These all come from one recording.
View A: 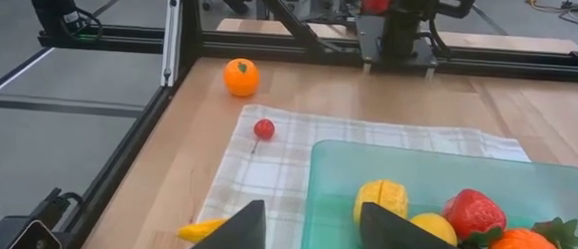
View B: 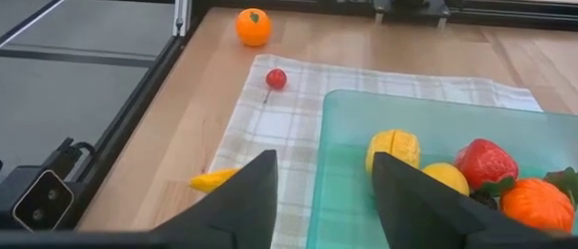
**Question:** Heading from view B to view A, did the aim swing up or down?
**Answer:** Up

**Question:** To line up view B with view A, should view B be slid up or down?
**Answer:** Down

